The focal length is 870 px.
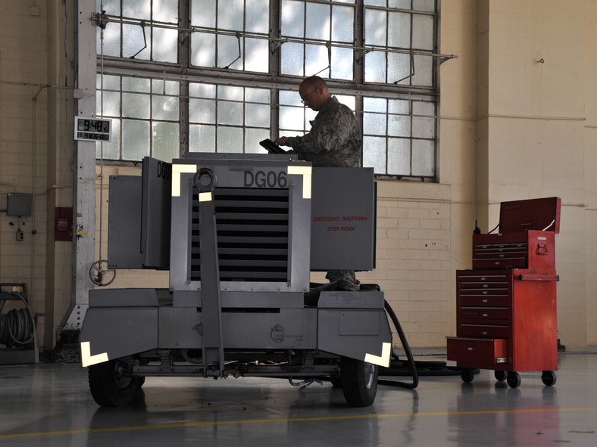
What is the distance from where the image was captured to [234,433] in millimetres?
4770

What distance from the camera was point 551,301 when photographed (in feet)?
26.9

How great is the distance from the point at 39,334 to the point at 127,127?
10.5 feet

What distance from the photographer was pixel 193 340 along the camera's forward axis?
523 centimetres

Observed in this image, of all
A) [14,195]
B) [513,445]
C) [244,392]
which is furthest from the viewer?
[14,195]

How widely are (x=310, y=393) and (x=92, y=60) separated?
6100 mm

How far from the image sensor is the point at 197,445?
4.39 metres

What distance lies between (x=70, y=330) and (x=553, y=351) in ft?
19.5

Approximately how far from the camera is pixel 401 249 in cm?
1365

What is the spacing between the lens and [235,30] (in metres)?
13.2

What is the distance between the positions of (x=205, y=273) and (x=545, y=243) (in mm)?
4119

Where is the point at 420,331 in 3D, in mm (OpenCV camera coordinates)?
(1931, 1710, 13674)

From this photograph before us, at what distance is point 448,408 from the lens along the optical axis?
20.2 ft

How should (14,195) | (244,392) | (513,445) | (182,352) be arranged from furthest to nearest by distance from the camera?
(14,195)
(244,392)
(182,352)
(513,445)

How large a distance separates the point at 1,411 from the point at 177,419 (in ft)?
4.33

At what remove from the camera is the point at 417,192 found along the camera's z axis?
13.8 metres

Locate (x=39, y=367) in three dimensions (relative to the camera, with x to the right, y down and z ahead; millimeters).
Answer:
(-3086, 1712, 10356)

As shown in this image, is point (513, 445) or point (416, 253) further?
point (416, 253)

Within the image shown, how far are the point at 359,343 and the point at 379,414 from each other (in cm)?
57

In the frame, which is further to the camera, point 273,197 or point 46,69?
point 46,69

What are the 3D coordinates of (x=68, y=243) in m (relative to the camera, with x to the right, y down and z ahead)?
(-3.13, 0.27, 11.83)

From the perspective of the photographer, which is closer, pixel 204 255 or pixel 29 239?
pixel 204 255

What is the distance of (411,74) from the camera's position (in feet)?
45.9
